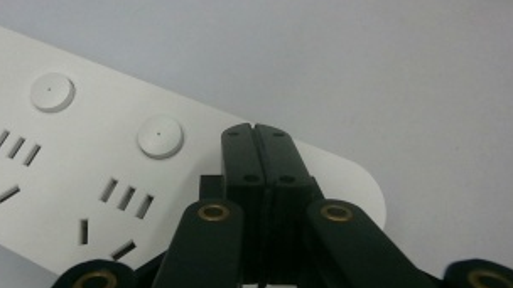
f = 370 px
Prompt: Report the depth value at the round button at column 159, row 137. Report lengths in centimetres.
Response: 11.8 cm

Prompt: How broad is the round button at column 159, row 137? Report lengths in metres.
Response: 0.014 m

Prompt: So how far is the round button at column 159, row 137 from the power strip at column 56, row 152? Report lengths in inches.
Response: 1.4 in

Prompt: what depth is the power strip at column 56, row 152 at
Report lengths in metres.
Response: 0.119 m

